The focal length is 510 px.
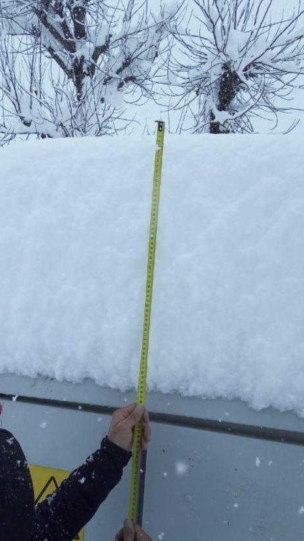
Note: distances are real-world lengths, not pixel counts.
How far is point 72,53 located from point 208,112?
2.13 m

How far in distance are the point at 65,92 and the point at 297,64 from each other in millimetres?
3104

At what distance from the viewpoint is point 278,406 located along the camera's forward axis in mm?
1255

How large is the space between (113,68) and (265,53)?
2120 mm

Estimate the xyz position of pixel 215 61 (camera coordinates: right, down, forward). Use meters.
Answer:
(0.79, -2.59, 6.56)

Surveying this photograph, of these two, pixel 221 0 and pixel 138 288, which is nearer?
pixel 138 288

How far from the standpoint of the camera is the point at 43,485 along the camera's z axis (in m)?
1.57

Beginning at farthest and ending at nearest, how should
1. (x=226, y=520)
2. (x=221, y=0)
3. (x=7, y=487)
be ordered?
(x=221, y=0)
(x=226, y=520)
(x=7, y=487)

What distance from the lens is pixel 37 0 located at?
7128 millimetres

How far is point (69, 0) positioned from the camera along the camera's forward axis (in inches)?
283

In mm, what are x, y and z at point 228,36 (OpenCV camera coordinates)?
(935, -2885, 6540)

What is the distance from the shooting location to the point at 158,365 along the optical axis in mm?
1377

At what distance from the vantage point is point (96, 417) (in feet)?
4.87

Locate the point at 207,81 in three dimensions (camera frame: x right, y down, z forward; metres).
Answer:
(0.70, -2.41, 6.73)

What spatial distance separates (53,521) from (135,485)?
0.25 m

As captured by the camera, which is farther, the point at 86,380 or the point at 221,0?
the point at 221,0

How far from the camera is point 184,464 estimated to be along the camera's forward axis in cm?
138

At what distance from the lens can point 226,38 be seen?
656cm

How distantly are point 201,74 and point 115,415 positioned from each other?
6138 millimetres

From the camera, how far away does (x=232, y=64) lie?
21.2ft

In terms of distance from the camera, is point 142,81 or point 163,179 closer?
point 163,179

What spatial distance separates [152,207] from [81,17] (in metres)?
6.80

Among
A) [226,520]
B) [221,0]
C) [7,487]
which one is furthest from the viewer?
[221,0]
